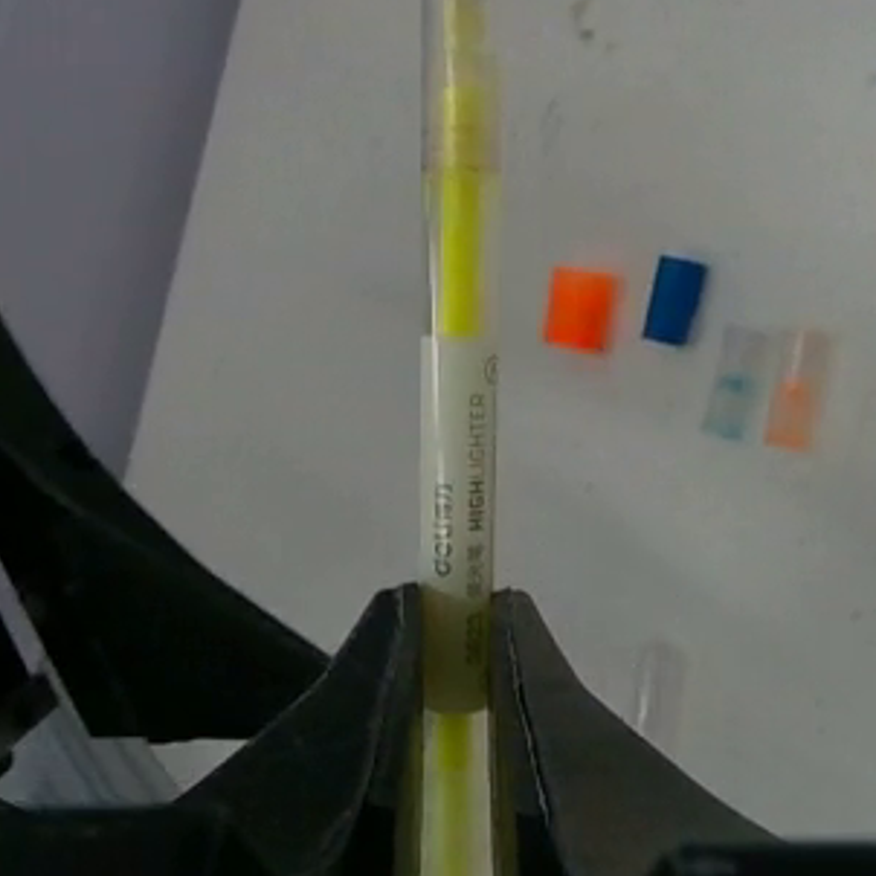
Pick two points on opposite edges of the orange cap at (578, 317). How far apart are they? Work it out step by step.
Actual size ≈ 3.1 cm
Edges: (572, 349), (588, 269)
Size in the image = sqrt((588 - 572)^2 + (349 - 269)^2) = 82 px
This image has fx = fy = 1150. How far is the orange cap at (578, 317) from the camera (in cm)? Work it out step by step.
Depth = focal length * actual size / size in the image = 1150 * 3.1 / 82 = 43.5 cm
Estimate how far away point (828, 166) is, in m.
0.374
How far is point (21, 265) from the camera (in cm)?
70.4
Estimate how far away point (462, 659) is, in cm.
14.0
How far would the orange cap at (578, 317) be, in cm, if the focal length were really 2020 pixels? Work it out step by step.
Depth = focal length * actual size / size in the image = 2020 * 3.1 / 82 = 76.4 cm
